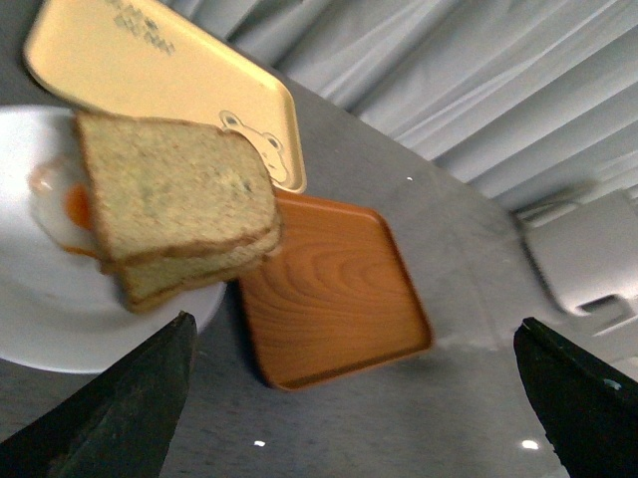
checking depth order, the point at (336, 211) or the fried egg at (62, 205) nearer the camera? the fried egg at (62, 205)
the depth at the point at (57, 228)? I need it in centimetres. 26.5 centimetres
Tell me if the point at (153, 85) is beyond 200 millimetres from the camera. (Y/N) Y
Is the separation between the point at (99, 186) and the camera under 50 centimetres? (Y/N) Y
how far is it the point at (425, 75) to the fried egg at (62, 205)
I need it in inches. 23.5 inches
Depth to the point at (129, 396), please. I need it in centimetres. 7.1 centimetres
